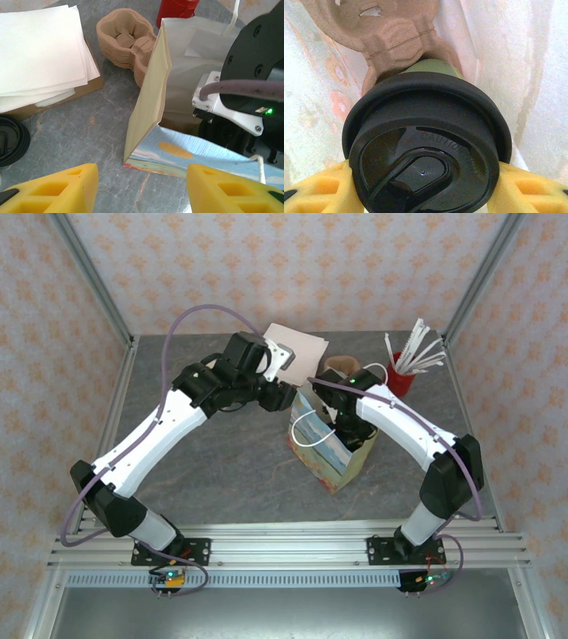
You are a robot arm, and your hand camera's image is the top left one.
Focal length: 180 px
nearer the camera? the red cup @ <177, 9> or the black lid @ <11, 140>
black lid
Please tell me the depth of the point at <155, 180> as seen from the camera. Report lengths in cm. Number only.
36.6
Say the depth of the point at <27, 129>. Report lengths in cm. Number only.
36.8
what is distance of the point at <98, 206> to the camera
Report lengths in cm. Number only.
33.7
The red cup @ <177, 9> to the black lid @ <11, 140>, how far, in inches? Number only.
18.0
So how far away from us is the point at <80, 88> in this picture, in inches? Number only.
14.6
